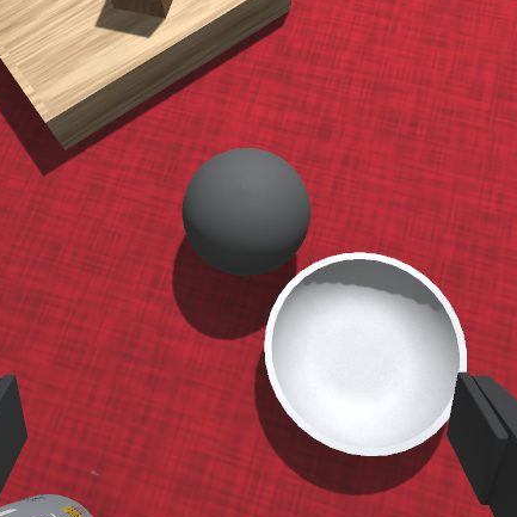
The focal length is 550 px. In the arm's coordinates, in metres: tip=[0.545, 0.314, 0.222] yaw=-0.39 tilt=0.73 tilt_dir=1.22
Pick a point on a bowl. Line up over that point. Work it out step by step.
Bowl: at (364, 354)
Where the gripper would land if lowered vertically: (248, 413)
Offset right in the image ~ 0.052 m
Offset up in the image ~ 0.026 m
Image right, in the arm's axes = (cos(yaw), sin(yaw)) = (cos(-0.39), sin(-0.39)) = (0.925, -0.380)
Image up, in the arm's axes = (-sin(yaw), cos(yaw)) = (0.380, 0.925)
Move = offset right * image right + offset up * image up = 0.052 * (0.925, -0.380) + 0.026 * (0.380, 0.925) = (0.058, 0.004) m
New position = tip + move = (0.545, 0.314) + (0.058, 0.004) = (0.603, 0.318) m
Length of the move = sqrt(0.058**2 + 0.004**2) = 0.058 m
Lined up to begin with (within 0.02 m)? 0.058 >= 0.02, so no
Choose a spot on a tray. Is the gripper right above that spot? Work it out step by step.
Tray: at (97, 37)
Where the gripper would land if lowered vertically: (248, 413)
Offset right in the image ~ -0.083 m
Offset up in the image ~ 0.202 m
Image right, in the arm's axes = (cos(yaw), sin(yaw)) = (cos(-0.39), sin(-0.39)) = (0.925, -0.380)
Image up, in the arm's axes = (-sin(yaw), cos(yaw)) = (0.380, 0.925)
Move = offset right * image right + offset up * image up = -0.083 * (0.925, -0.380) + 0.202 * (0.380, 0.925) = (0.000, 0.218) m
New position = tip + move = (0.545, 0.314) + (0.000, 0.218) = (0.545, 0.532) m
Length of the move = sqrt(0.000**2 + 0.218**2) = 0.218 m
Lined up (within 0.02 m)? 0.218 >= 0.02, so no
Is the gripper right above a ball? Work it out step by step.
Ball: at (246, 211)
Where the gripper would land if lowered vertically: (248, 413)
Offset right in the image ~ 0.001 m
Offset up in the image ~ 0.075 m
Image right, in the arm's axes = (cos(yaw), sin(yaw)) = (cos(-0.39), sin(-0.39)) = (0.925, -0.380)
Image up, in the arm's axes = (-sin(yaw), cos(yaw)) = (0.380, 0.925)
Move = offset right * image right + offset up * image up = 0.001 * (0.925, -0.380) + 0.075 * (0.380, 0.925) = (0.029, 0.069) m
New position = tip + move = (0.545, 0.314) + (0.029, 0.069) = (0.574, 0.383) m
Length of the move = sqrt(0.029**2 + 0.069**2) = 0.075 m
Lined up (within 0.02 m)? 0.075 >= 0.02, so no
